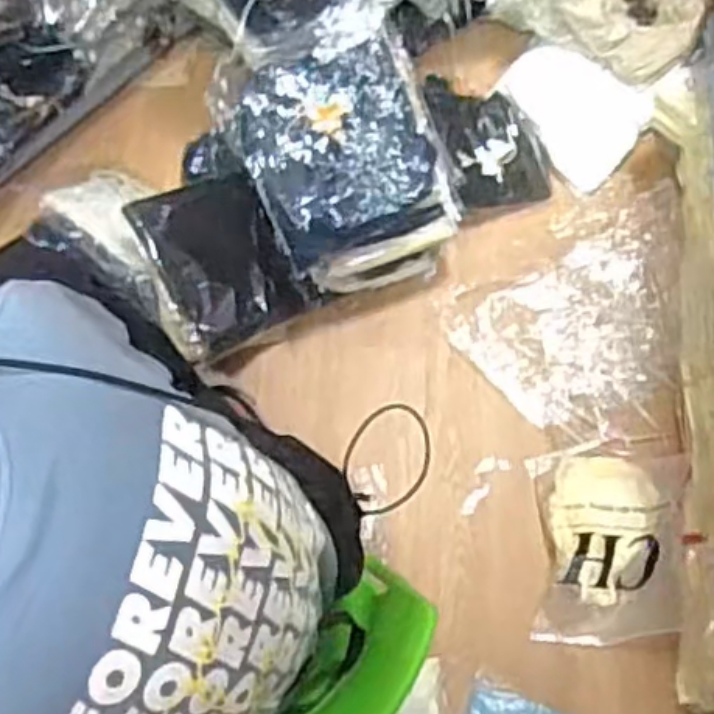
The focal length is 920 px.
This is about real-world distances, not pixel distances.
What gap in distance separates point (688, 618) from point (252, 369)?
0.817 metres

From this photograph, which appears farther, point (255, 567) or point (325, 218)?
point (325, 218)

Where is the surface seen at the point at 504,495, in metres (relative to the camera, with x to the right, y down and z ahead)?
(0.246, 0.230, 1.503)

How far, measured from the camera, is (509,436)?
155.8 cm

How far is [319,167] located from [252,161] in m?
0.108

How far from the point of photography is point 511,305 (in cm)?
161.2

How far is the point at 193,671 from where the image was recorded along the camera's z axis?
0.738m

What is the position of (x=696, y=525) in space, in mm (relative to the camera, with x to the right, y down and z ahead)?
(534, 265, 1415)

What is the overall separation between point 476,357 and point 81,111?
91.7 cm

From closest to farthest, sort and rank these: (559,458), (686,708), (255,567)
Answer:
(255,567) < (686,708) < (559,458)

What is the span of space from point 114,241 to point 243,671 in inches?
40.05

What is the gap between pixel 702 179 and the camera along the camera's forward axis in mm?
1561

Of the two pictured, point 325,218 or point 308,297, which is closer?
point 325,218

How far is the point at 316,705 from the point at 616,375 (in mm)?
777

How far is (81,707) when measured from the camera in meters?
0.691

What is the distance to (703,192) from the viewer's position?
1560mm

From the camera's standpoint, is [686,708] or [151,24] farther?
[151,24]

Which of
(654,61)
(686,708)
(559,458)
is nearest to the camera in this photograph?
(686,708)

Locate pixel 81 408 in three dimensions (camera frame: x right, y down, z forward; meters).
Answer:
(-0.209, 0.040, 0.704)

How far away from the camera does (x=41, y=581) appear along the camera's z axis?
67.8cm

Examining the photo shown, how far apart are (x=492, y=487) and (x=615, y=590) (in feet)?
0.826

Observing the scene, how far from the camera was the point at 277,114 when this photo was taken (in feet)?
4.764

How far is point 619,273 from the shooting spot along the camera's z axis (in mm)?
1627
